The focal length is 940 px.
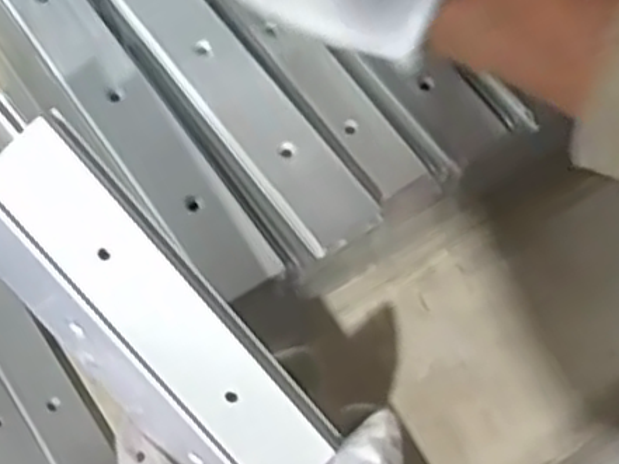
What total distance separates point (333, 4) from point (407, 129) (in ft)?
0.261

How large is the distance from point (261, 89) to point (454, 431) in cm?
15.8

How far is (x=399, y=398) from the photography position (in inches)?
15.17

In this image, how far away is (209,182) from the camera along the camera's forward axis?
370 millimetres

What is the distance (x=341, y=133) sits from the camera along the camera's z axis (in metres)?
0.401

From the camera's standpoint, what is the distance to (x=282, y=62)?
0.411m

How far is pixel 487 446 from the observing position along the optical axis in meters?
0.380

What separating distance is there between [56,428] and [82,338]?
7.2 cm

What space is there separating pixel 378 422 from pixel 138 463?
0.275 ft

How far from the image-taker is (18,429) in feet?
1.112

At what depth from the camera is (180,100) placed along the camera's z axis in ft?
1.252

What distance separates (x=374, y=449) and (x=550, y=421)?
128mm

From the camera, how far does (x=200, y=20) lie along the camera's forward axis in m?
0.393

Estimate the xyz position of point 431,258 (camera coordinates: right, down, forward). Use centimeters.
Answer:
(5.3, 1.2, 41.6)

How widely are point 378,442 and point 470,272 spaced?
142 millimetres

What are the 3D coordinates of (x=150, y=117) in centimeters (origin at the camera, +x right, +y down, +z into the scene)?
(-6.4, -4.6, 38.0)

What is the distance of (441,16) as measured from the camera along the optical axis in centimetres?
33.9

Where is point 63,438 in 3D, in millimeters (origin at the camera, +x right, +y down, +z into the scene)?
(-95, 80, 351)
